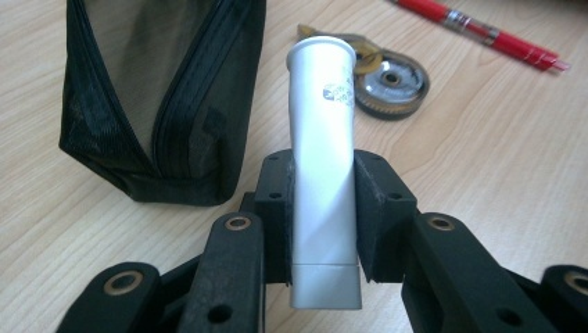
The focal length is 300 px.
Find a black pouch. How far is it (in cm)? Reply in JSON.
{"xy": [164, 54], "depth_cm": 21.6}
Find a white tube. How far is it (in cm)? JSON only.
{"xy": [321, 57], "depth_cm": 11.2}
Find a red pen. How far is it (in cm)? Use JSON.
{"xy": [495, 38], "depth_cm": 22.5}
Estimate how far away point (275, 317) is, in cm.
13.7
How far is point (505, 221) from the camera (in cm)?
16.3
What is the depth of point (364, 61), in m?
0.199
